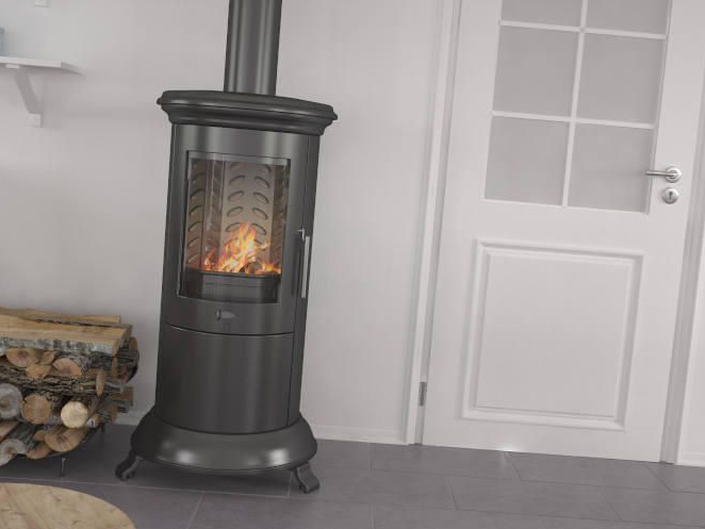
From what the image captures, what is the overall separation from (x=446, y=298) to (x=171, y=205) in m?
1.08

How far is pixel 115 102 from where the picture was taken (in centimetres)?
331

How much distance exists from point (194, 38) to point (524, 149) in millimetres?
1224

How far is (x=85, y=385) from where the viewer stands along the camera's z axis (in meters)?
2.80

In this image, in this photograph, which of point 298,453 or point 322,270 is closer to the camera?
point 298,453

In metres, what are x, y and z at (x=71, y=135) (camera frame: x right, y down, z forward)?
(-0.98, -0.45, 3.32)

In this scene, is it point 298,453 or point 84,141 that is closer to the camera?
point 298,453

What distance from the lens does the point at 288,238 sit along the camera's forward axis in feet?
9.28

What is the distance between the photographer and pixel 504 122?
3.34 meters

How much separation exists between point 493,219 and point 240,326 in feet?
3.49

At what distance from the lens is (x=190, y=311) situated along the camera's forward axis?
2.81m

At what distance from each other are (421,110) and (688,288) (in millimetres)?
1164

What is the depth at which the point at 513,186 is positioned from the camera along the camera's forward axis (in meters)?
3.37

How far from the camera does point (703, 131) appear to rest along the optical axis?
3340 millimetres

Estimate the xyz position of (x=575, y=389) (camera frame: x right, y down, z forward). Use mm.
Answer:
(813, 454, 3431)

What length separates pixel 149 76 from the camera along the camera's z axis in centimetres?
330

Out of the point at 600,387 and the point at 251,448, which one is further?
the point at 600,387

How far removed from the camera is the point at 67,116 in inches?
130

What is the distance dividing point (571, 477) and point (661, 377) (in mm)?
537

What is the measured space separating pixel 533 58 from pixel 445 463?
145 cm

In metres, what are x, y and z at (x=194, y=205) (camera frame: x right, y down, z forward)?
(-0.46, -0.17, 2.78)
